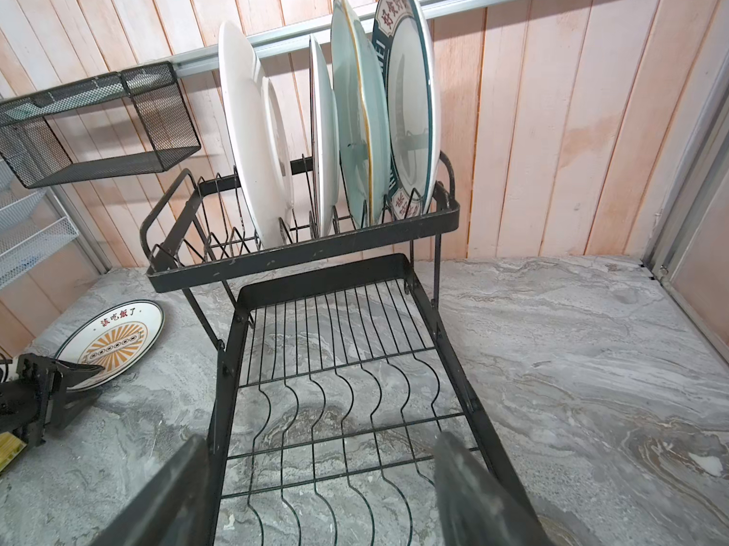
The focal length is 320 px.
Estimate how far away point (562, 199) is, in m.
0.52
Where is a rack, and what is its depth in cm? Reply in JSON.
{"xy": [14, 124], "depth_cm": 53.4}
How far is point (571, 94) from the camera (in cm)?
45.0
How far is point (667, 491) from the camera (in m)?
0.29
